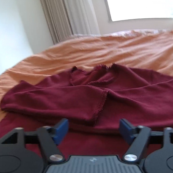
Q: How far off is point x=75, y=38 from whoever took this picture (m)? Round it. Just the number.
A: 0.72
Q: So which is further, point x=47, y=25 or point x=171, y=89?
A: point x=47, y=25
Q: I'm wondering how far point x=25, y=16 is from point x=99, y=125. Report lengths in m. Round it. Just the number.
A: 2.59
